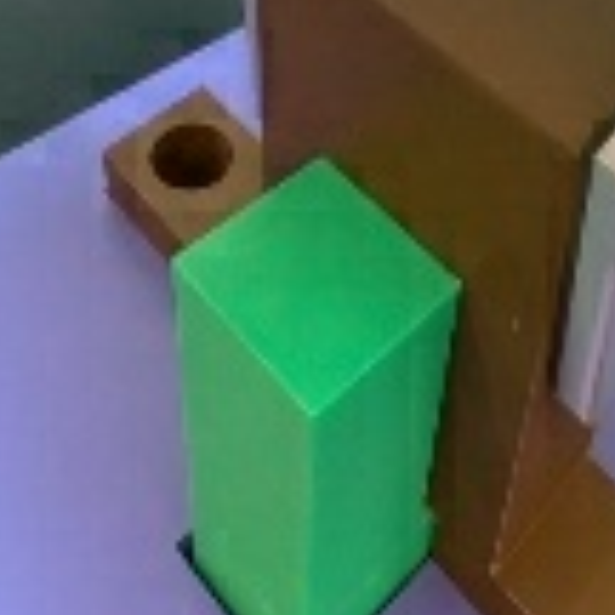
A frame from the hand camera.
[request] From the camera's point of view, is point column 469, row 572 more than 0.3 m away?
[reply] no
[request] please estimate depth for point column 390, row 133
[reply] 0.130 m
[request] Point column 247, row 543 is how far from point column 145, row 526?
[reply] 0.030 m
